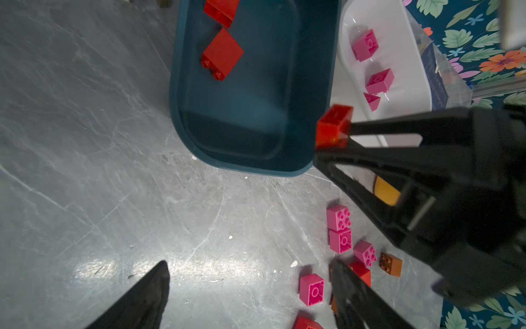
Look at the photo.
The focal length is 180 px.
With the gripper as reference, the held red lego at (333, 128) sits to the right.
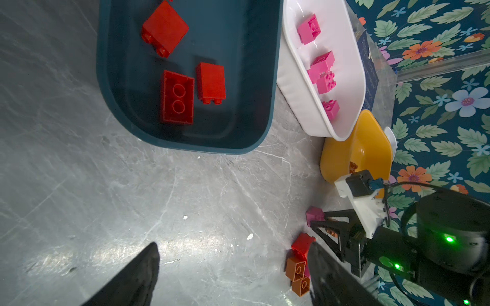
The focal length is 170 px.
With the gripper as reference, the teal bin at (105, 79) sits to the left.
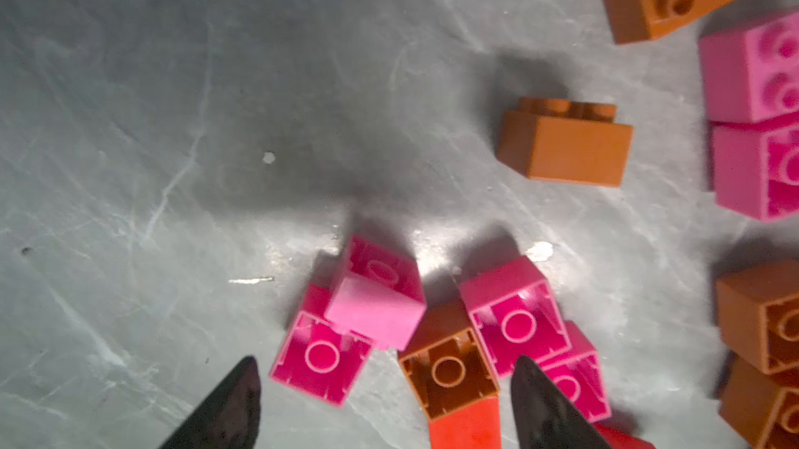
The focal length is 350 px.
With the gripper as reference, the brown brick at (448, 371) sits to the right.
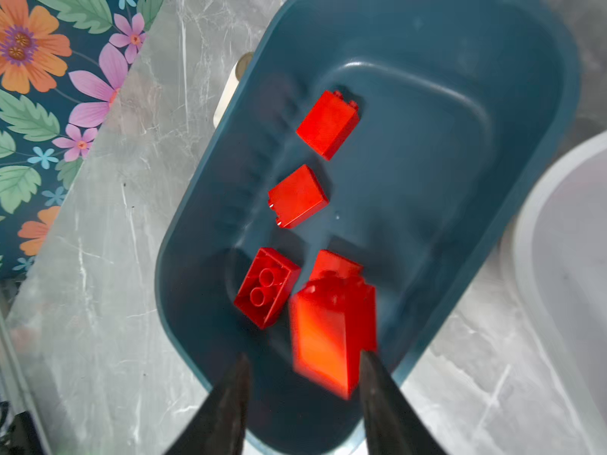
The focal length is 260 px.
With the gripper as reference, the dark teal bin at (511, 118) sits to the right.
